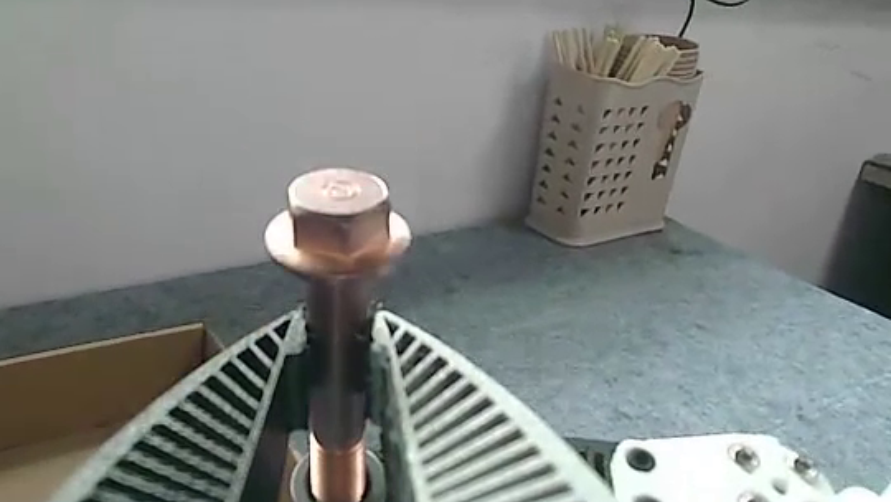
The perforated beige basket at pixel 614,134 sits 64.3 cm from the camera.
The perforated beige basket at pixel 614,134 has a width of 13.5 cm.
